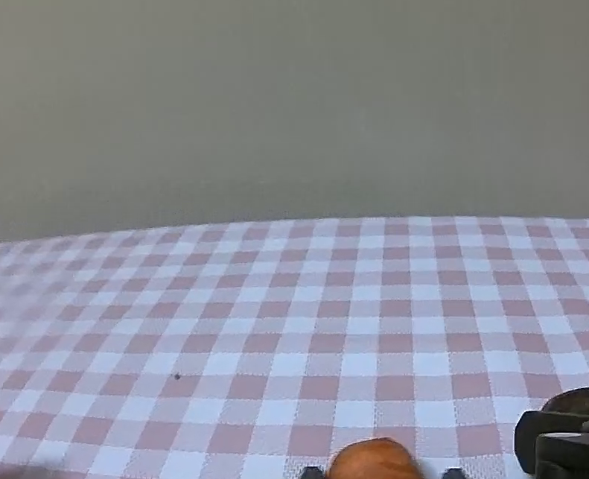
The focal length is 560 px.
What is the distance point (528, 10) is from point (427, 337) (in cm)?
23.5

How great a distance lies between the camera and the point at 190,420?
8.00 inches

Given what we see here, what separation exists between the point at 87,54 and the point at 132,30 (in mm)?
43

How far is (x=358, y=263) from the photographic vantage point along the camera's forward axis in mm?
305

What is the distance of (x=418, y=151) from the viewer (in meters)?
0.377

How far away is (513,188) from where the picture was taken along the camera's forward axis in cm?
37.2

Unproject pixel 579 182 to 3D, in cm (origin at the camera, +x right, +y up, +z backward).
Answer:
(20.0, 4.7, -36.0)

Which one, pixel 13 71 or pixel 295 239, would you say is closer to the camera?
pixel 295 239

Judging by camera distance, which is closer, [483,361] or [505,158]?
[483,361]

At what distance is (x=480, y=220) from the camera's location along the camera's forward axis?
0.341 m

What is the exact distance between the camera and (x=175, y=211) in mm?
431

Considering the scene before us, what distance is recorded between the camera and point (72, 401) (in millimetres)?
223

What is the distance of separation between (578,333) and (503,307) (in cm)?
3.9

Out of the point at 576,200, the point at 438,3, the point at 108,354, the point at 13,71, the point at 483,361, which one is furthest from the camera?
the point at 13,71

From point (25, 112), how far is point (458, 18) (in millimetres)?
338

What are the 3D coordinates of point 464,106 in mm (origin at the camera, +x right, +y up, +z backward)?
(111, 93, -358)

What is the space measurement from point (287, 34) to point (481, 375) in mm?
261

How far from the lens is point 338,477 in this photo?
0.144 m

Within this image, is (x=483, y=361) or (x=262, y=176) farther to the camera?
(x=262, y=176)

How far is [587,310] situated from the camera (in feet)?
0.786

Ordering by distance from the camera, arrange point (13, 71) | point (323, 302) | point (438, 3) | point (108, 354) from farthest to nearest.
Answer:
point (13, 71), point (438, 3), point (323, 302), point (108, 354)

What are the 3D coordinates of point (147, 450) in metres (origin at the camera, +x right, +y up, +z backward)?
(-0.056, -0.075, -0.191)

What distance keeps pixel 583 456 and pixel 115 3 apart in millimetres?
408
